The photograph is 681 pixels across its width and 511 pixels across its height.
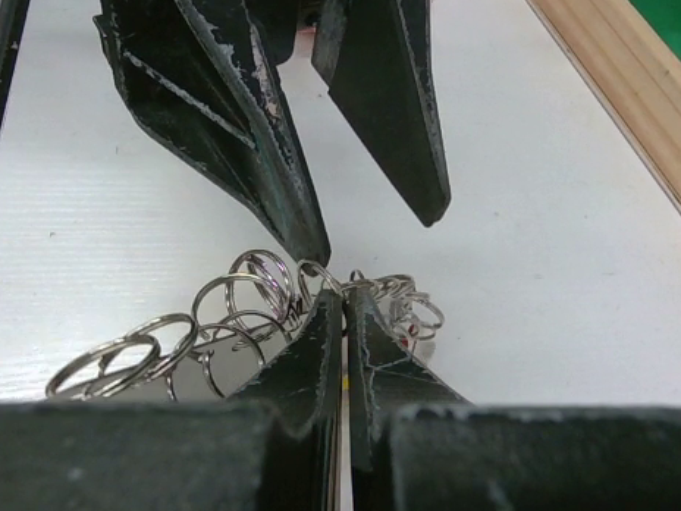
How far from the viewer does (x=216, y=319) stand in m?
0.268

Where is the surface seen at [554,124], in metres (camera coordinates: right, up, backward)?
(0.141, 0.086, -0.370)

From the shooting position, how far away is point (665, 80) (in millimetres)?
337

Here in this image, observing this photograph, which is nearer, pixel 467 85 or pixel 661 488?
pixel 661 488

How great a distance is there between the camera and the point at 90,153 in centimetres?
30.1

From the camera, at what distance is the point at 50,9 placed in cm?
34.8

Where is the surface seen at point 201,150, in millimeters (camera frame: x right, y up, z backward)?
(-40, 31, -167)

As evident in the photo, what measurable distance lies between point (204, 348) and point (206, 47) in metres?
0.158

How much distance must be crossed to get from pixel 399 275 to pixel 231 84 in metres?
0.177

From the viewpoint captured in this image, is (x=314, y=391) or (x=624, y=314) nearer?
(x=314, y=391)

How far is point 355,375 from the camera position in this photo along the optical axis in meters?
0.091

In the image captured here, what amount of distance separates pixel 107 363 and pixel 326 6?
0.559 feet

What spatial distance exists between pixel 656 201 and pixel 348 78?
261 mm

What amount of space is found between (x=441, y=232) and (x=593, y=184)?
0.372 feet

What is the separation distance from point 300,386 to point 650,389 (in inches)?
10.37

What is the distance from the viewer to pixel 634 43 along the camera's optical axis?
0.352 m

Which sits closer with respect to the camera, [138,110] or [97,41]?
[138,110]

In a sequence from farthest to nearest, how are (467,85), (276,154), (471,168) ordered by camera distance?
(467,85) > (471,168) > (276,154)

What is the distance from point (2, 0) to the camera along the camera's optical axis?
1.129ft

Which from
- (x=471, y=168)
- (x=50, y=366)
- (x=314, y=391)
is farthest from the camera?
(x=471, y=168)

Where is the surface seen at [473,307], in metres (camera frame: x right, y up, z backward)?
(0.068, -0.026, -0.293)

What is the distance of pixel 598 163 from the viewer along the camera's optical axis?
359 mm

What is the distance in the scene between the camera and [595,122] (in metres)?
0.377
